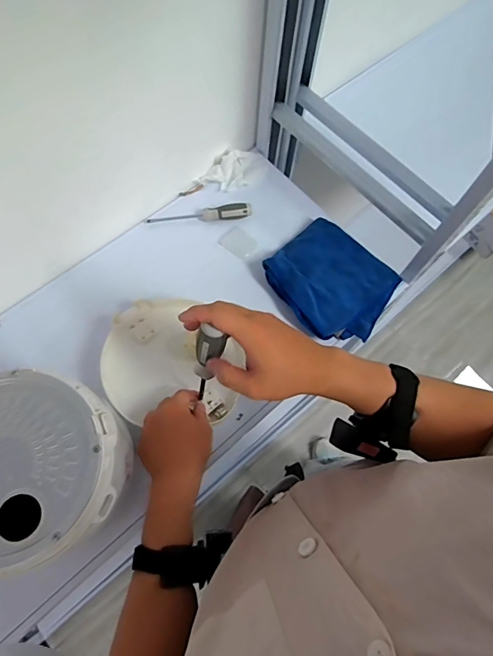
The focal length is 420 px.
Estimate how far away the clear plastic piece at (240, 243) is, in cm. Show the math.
Endpoints: (226, 232), (252, 255)
Physical size ~ 6.3 cm
Apparent size = sqrt((252 - 226)**2 + (255 - 232)**2) = 35 px
Distance = focal length * physical size / apparent size = 420 * 6.3 / 35 = 75.6 cm
